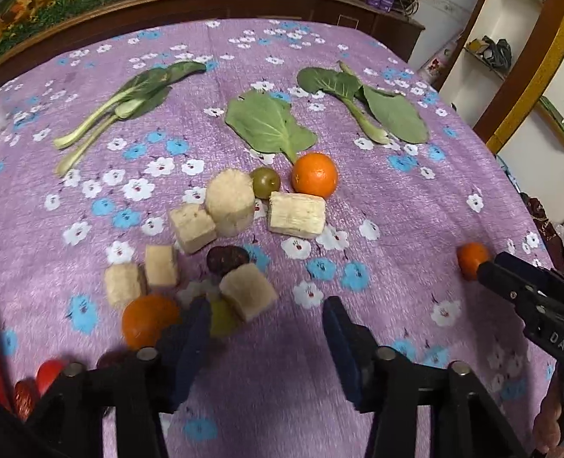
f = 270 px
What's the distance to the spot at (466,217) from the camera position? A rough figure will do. 23 centimetres
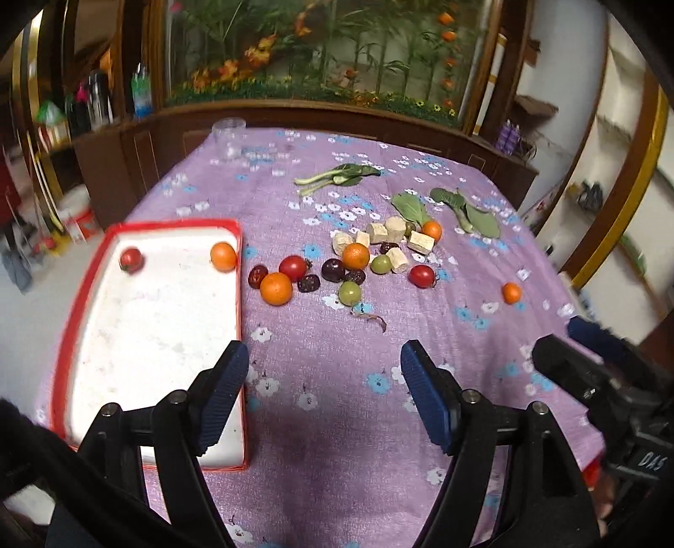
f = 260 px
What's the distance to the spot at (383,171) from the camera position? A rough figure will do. 56 centimetres
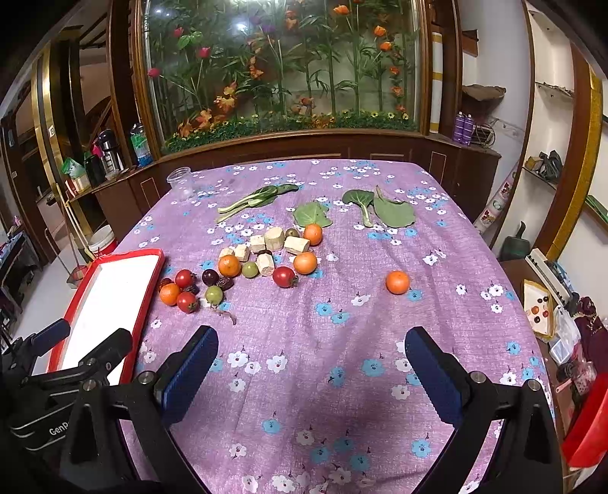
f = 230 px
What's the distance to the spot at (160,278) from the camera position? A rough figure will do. 37 centimetres
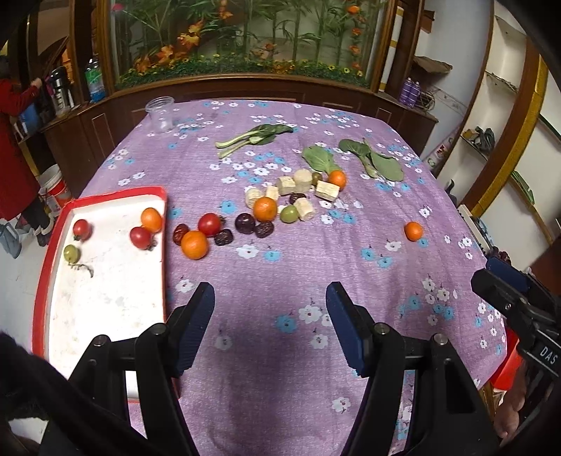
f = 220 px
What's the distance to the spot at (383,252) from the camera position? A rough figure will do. 30 centimetres
